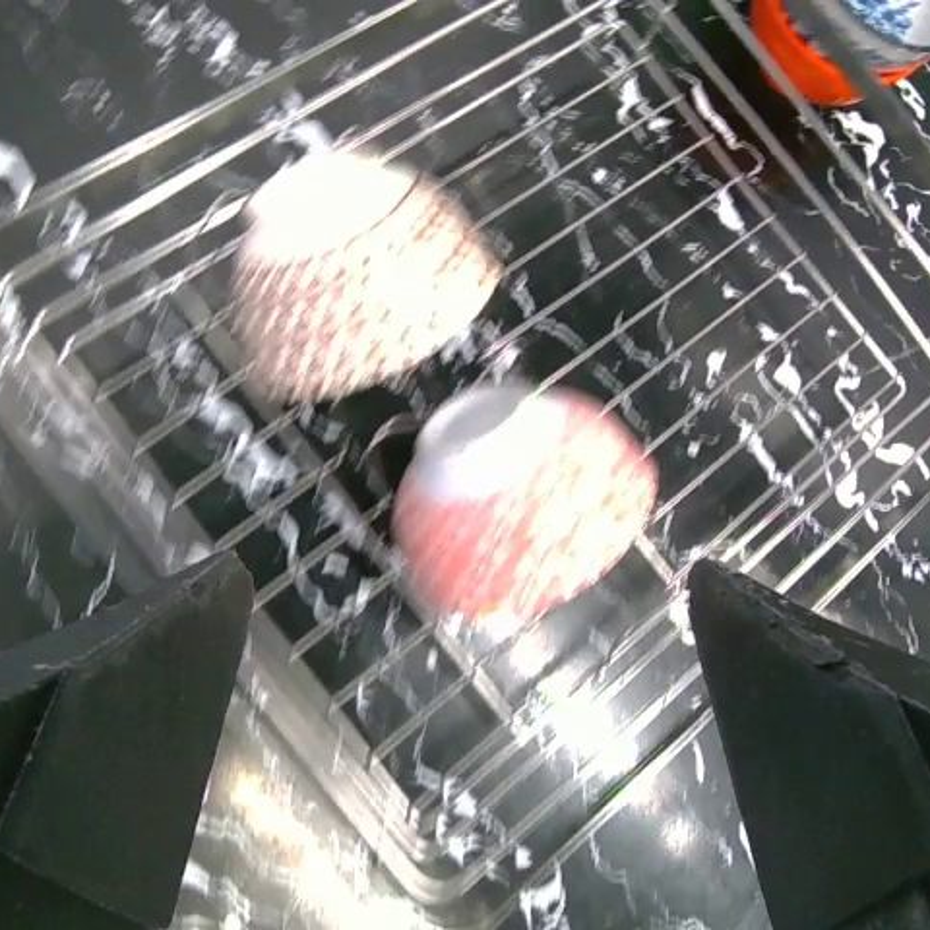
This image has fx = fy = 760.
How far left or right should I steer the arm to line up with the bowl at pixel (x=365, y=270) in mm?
41 mm left.
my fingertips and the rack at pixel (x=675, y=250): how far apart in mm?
361 mm.
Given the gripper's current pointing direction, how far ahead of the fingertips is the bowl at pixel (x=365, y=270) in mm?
151 mm.
